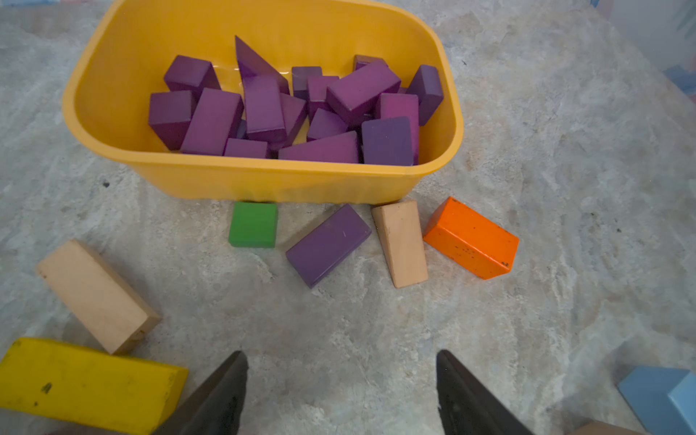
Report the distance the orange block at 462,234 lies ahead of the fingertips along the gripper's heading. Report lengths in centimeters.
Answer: ~9.1 centimeters
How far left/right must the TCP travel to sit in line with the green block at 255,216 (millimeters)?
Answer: 64 millimeters to the left
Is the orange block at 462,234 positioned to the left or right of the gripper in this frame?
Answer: right
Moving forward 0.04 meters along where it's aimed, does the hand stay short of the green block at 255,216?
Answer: yes
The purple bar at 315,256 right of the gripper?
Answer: no
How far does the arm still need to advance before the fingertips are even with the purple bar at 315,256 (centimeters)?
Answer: ~8.1 centimeters
